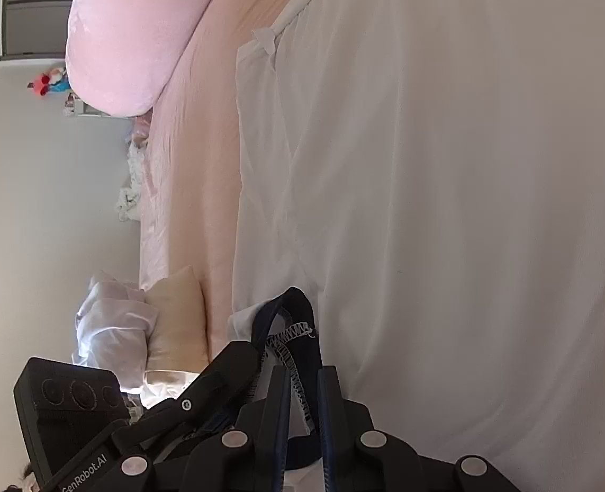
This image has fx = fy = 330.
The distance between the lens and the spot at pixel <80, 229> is 68.6 inches.
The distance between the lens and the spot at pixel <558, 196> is 2.8 inches.
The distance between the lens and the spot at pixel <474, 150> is 3.8 inches.
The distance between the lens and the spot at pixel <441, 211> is 4.2 inches.
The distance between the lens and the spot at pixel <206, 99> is 17.1 inches.
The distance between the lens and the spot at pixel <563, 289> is 2.7 inches.
